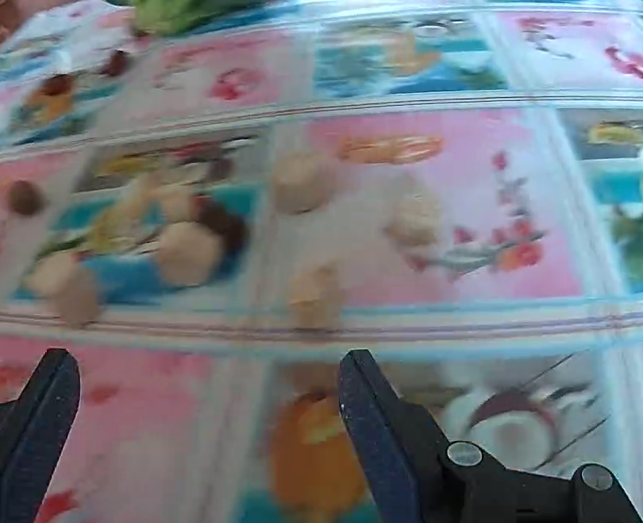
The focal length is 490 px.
Tell me the distance from the camera to pixel (383, 23). (Unit: millimetres)
Approximately 350 mm
Tell me the distance from the camera to pixel (371, 48). (Unit: millimetres)
Approximately 322 mm
Tell me the distance from the camera to pixel (548, 184). (Unit: millimetres)
Approximately 213 mm
Tell me the distance from the camera to pixel (1, 377). (Unit: millimetres)
Approximately 180 mm
Tell me the distance from the camera to pixel (186, 324). (Unit: millimetres)
Approximately 191 mm
Tell me the distance from the camera to pixel (607, 365). (Unit: millimetres)
Approximately 153 mm
What's the depth of pixel (440, 71) in this frame, in millimetres?
Approximately 290 mm
